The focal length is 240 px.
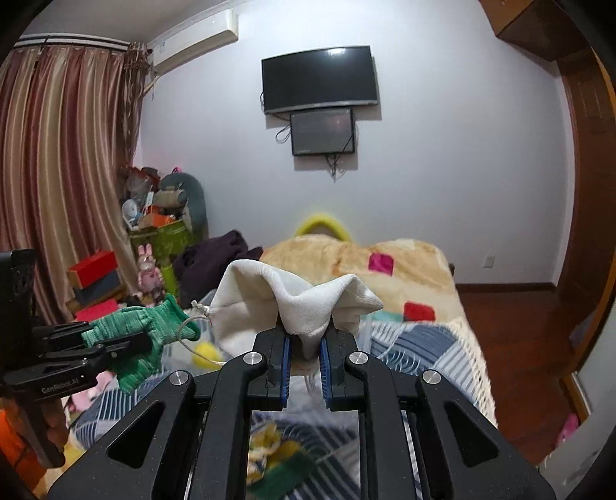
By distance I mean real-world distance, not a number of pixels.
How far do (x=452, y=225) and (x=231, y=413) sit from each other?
5.581 feet

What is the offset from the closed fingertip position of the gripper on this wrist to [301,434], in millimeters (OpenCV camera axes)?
(-1, 149, 66)

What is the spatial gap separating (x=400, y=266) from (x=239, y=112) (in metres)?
1.493

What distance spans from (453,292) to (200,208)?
1688 millimetres

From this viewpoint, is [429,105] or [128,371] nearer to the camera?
[128,371]

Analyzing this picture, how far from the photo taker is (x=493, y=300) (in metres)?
1.347

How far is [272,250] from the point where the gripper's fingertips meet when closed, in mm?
799

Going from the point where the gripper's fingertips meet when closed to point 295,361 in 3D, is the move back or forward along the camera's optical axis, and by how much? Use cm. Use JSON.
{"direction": "back", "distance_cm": 2.8}

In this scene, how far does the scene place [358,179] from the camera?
1.440 meters

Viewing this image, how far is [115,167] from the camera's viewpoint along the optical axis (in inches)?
58.18

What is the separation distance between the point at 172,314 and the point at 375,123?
4.951 feet

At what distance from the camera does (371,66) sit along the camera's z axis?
1.075m

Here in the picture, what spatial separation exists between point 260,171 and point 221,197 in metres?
0.381

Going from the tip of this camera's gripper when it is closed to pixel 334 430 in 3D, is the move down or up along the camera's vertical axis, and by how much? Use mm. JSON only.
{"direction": "down", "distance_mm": 144}

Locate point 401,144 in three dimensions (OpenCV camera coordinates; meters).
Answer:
(0.627, -0.698, 1.279)

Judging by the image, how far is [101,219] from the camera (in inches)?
51.90

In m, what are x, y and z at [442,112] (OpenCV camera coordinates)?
(0.903, -0.911, 1.117)

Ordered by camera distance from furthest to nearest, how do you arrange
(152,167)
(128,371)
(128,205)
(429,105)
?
(152,167) → (128,205) → (429,105) → (128,371)

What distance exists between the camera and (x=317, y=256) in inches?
31.90

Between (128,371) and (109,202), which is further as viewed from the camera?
(109,202)

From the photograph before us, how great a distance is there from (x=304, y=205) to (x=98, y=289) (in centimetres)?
135.8

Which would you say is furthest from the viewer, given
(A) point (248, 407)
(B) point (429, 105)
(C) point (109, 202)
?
(C) point (109, 202)

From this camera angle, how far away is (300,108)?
1.288 meters

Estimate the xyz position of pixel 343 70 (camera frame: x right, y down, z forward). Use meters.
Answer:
(0.266, -1.144, 1.127)

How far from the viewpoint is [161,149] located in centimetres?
169.3

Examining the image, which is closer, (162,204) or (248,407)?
(248,407)

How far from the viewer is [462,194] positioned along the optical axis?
4.185ft
